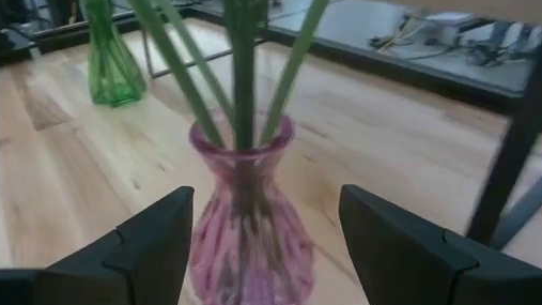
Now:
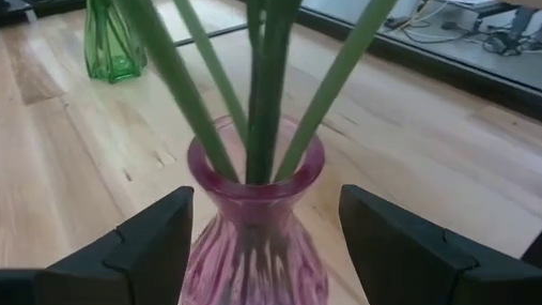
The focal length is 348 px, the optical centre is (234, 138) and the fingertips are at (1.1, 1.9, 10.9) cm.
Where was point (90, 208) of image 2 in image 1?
[104, 214]
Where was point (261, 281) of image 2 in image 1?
[255, 243]
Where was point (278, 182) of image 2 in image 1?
[260, 147]
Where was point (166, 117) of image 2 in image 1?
[166, 132]
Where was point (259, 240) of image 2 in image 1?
[250, 202]
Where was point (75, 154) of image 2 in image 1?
[86, 169]
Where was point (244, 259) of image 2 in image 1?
[239, 222]
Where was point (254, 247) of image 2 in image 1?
[248, 213]
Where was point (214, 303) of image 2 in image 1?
[216, 263]
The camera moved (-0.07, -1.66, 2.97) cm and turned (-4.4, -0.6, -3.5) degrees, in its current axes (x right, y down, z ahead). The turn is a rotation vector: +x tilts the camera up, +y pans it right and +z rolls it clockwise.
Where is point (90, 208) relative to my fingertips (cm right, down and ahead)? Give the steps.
In image 1: (104, 214)
Lens distortion: small
Without the rotation = (104, 214) rotated by (4.4, 0.6, 3.5) degrees = (106, 178)
Parallax in y = 178 - 208 = -30 px
Pixels from centre = 178 - 138 = 40 px
Depth = (focal length * move down - pixels from centre * move ahead) / parallax = (348 * (-1.66) - 40 * 2.97) / (-30) = (-577.68 - 118.8) / (-30) = -696.48 / (-30) = 23.2 cm
Right of the camera = (x - centre x) * depth / focal length = (90 - 234) * 23.2 / 348 = -9.6 cm
Down from the camera = (y - centre y) * depth / focal length = (208 - 138) * 23.2 / 348 = 4.7 cm
Offset = (right, down, depth) - fingertips = (-9.6, 4.7, 23.2) - (1.1, 1.9, 10.9) = (-10.7, 2.8, 12.3) cm
Between the fingers? no
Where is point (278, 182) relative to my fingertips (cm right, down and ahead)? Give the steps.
In image 1: (260, 147)
Lens distortion: small
Without the rotation = (260, 147) rotated by (4.4, 0.6, 3.5) degrees = (264, 122)
Parallax in y = 122 - 182 = -60 px
Pixels from centre = 122 - 138 = -16 px
Depth = (focal length * move down - pixels from centre * move ahead) / parallax = (348 * (-1.66) - (-16) * 2.97) / (-60) = (-577.68 - (-47.52)) / (-60) = -530.16 / (-60) = 8.8 cm
Right of the camera = (x - centre x) * depth / focal length = (278 - 234) * 8.8 / 348 = 1.1 cm
Down from the camera = (y - centre y) * depth / focal length = (182 - 138) * 8.8 / 348 = 1.1 cm
Offset = (right, down, depth) - fingertips = (1.1, 1.1, 8.8) - (1.1, 1.9, 10.9) = (0.0, -0.8, -2.1) cm
Between the fingers? maybe
